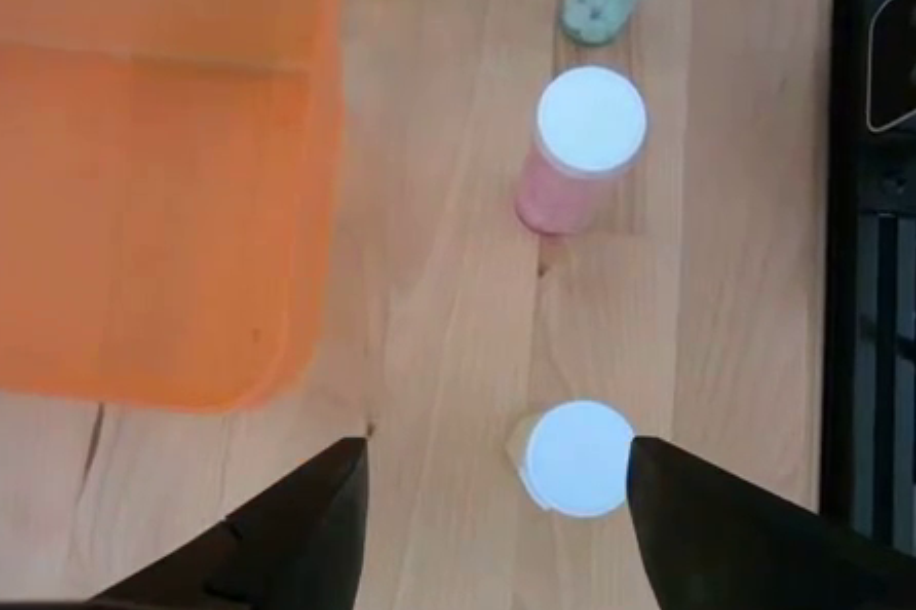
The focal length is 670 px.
Gripper needs to go left or right to reach the pink bottle @ (588, 138)?
Answer: right
The orange bin @ (54, 142) — how much sideways and how much up or down to line up in centimetres?
Answer: 13.9 cm left, then 4.8 cm up
How far ahead of your fingertips is the pink bottle @ (588, 138), counting only the way the gripper faces in centimetres?
Answer: approximately 7.2 cm
How far should I advance the hand so its fingertips are level with the orange bin @ (54, 142) in centimetres?
Answer: approximately 13.9 cm
